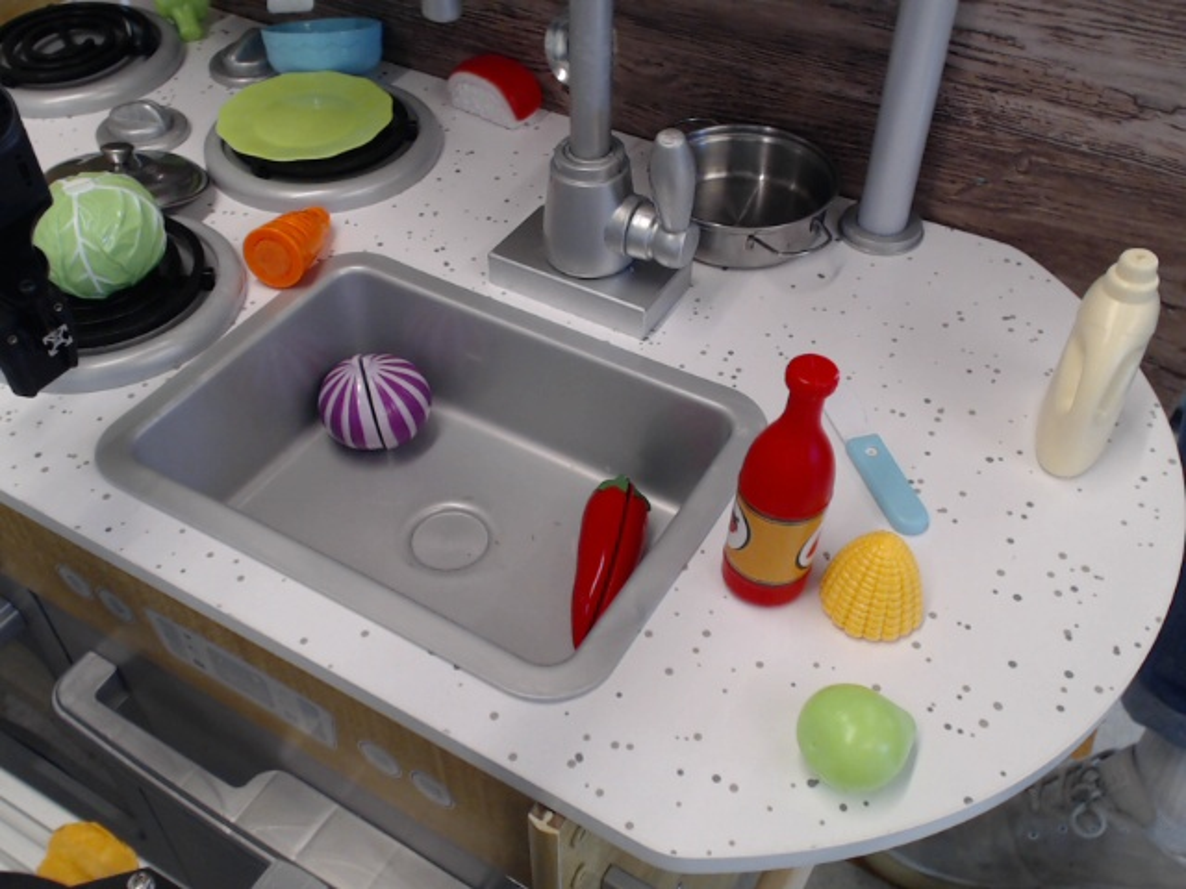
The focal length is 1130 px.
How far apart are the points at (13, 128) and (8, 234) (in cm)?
3.9
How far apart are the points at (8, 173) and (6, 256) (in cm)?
3.0
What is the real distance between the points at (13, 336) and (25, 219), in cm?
4.3
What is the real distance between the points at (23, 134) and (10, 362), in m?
0.08
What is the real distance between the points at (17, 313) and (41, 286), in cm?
1.9
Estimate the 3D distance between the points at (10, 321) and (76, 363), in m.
0.05
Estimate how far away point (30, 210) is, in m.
0.42
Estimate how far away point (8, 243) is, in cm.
40.6
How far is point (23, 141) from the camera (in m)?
0.40
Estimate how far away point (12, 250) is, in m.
0.40
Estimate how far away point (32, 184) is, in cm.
41.2
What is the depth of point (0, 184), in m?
0.40
